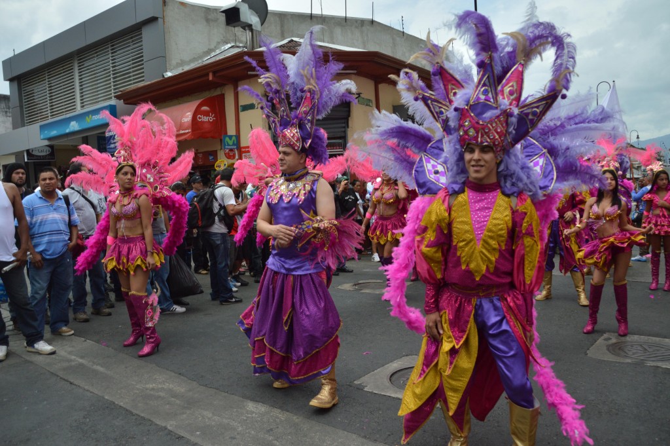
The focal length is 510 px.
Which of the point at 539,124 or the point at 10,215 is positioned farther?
the point at 10,215

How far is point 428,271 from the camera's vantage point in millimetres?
2961

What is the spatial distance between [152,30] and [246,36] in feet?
11.2

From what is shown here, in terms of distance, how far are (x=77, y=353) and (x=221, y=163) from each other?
20.7 ft

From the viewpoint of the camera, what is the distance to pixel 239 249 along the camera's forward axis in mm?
8898

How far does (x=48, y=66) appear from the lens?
72.2 ft

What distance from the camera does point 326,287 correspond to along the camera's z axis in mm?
4258

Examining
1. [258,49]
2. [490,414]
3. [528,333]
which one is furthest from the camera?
[258,49]

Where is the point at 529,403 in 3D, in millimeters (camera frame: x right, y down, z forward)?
(1041, 966, 2738)

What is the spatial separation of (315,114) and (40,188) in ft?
12.4

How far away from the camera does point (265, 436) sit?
138 inches

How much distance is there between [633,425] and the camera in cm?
340

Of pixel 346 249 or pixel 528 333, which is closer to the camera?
pixel 528 333

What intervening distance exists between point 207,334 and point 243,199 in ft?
10.5

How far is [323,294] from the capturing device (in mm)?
4133

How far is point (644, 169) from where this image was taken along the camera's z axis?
14797 mm

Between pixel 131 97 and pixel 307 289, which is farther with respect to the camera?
pixel 131 97

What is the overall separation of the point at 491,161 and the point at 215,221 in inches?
217

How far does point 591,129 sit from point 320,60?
7.48ft

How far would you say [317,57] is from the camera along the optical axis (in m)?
4.35

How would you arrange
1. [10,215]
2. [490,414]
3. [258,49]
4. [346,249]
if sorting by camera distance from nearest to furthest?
[490,414] → [346,249] → [10,215] → [258,49]

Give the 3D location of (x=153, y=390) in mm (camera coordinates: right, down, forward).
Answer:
(-1568, 1447, 4422)

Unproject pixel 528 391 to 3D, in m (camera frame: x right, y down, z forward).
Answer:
(1.02, 0.89, 2.71)
